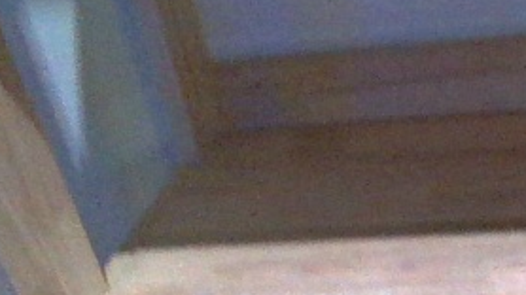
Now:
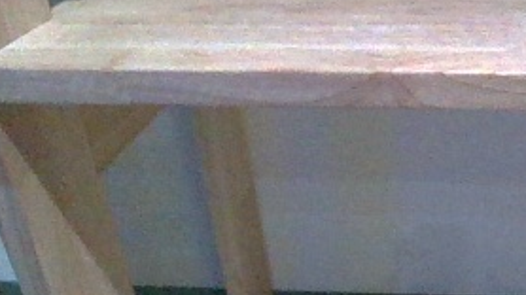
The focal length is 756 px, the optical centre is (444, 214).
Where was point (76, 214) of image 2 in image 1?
out of view
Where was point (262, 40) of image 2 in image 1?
out of view
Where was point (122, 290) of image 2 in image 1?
out of view
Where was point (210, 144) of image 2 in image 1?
out of view
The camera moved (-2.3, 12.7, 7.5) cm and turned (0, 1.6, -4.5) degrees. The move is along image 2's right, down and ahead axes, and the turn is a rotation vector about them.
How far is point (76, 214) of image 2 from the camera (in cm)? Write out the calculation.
In image 1: out of view, so can't triangulate
Estimated depth ≈ 39.1 cm
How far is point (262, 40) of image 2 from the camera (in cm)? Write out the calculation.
In image 1: out of view, so can't triangulate
Estimated depth ≈ 33.6 cm
